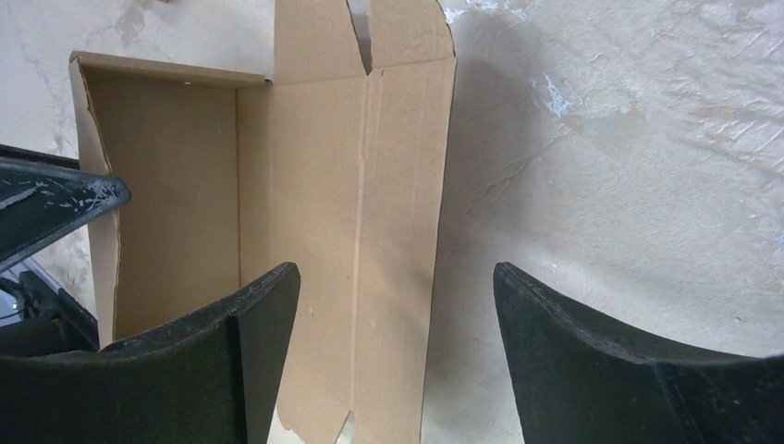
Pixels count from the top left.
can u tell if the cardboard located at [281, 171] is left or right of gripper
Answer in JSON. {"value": "left"}
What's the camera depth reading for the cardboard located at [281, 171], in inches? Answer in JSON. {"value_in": 9.8}
